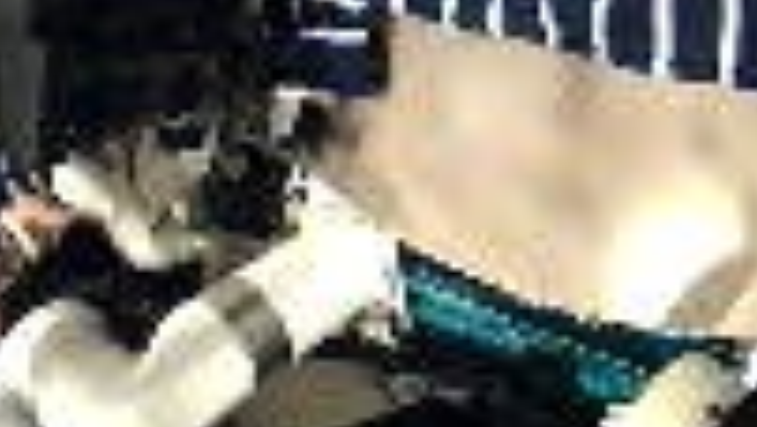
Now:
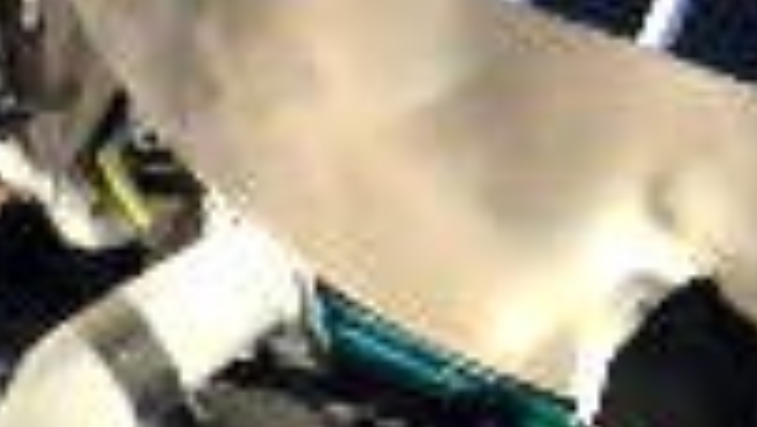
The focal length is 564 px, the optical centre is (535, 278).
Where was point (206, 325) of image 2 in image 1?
[311, 302]
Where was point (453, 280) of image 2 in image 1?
[532, 236]
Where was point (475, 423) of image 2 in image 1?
[534, 381]
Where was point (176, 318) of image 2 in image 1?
[287, 294]
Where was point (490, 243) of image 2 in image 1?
[561, 204]
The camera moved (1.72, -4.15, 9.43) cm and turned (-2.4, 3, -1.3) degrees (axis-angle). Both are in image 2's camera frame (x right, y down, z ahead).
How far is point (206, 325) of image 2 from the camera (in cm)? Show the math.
Same point in image 1: (311, 302)
Lens distortion: too large to triangulate
Depth by eye ≈ 36.8 cm
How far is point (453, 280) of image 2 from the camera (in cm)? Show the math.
Same point in image 1: (532, 236)
Lens distortion: small
Without the rotation = (532, 236) rotated by (2.4, -3, 1.3) degrees = (504, 212)
Parallax in y = 212 - 280 = -68 px
Pixels from centre = 212 - 278 = -66 px
Depth = (focal length · move down - pixels from centre · move ahead) / parallax = (564 · (-4.15) - (-66) · 9.43) / (-68) = (-2340.6 - (-622.38)) / (-68) = -1718.22 / (-68) = 25.3 cm
